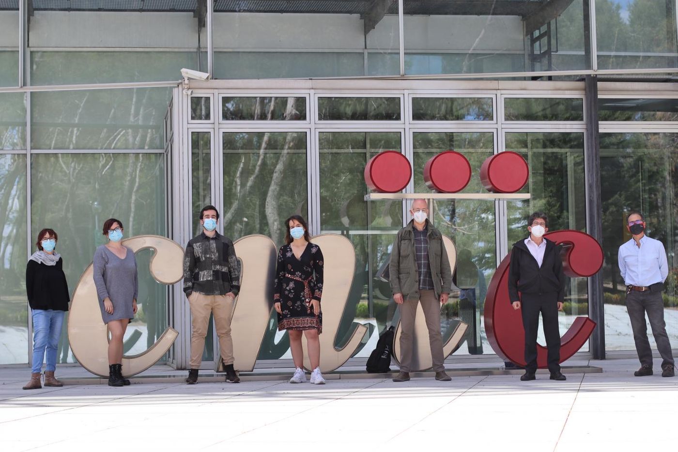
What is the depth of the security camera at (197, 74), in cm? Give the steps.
Edges: (180, 72), (210, 78)
Real span ~ 37.6 cm
Apparent span = sqrt((210 - 180)**2 + (78 - 72)**2) = 31 px
Focal length ~ 850 px
Depth = focal length * real span / apparent span = 850 * 37.6 / 31 = 1031.0 cm
